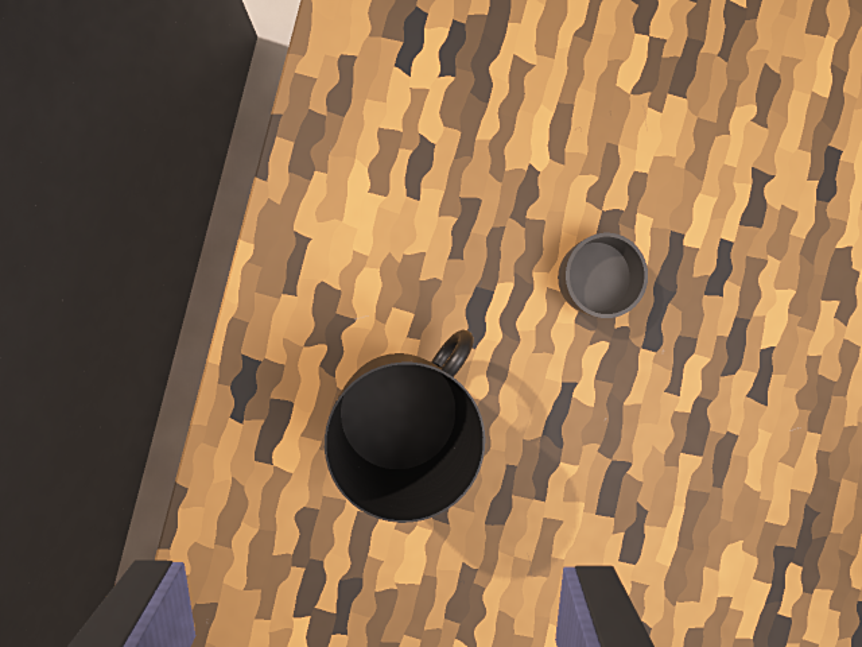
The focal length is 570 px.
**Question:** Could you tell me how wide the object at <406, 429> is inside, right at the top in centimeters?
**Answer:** 9.4

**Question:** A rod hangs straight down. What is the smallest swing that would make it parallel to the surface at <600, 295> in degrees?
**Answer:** 90

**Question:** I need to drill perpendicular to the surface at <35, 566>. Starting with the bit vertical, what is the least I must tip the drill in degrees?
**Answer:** 90

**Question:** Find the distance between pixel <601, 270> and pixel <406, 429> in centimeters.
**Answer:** 20.0

